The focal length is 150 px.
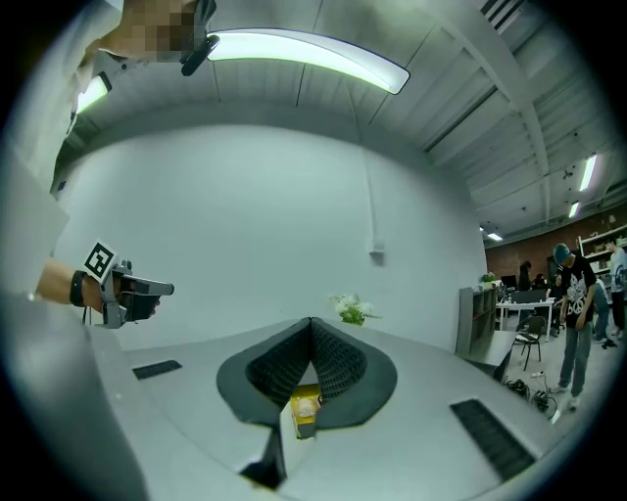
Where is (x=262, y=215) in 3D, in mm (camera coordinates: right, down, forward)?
(-264, -168, 734)

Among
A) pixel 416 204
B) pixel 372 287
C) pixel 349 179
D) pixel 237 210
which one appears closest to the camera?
pixel 237 210

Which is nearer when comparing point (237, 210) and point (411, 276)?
point (237, 210)

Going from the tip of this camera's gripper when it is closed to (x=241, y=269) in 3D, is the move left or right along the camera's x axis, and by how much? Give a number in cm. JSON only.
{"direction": "left", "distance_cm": 33.5}

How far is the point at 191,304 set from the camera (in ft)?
1.866

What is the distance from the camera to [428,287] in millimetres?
884

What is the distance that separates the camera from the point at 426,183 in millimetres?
1117

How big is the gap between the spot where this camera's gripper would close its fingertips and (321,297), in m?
0.646

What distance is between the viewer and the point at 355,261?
79.7 centimetres

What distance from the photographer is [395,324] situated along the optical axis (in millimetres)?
774

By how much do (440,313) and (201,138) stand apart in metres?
2.152

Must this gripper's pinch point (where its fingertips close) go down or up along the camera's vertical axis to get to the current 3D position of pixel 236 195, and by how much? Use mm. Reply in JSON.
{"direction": "up", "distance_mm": 340}

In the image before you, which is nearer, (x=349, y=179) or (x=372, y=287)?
(x=372, y=287)

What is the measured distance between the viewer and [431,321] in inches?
33.03

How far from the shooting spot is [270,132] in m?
0.853

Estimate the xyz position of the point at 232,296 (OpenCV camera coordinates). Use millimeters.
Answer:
(-379, 225, 630)

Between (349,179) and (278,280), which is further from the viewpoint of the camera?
(349,179)

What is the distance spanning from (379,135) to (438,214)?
89.5 centimetres

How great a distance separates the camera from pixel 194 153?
0.706 meters

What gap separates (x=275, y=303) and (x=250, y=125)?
118.3cm

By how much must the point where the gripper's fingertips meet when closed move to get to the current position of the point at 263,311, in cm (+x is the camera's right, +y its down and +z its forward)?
(-22.9, 24.6, 54.1)

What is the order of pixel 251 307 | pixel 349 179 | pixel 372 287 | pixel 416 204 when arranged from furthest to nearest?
1. pixel 416 204
2. pixel 349 179
3. pixel 372 287
4. pixel 251 307

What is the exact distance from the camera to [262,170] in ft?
2.570

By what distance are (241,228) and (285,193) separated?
0.305 meters

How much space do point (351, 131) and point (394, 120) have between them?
0.519 meters

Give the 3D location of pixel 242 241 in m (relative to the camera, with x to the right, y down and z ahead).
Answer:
(-0.348, -0.035, 0.689)

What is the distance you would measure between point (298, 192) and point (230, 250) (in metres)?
0.478
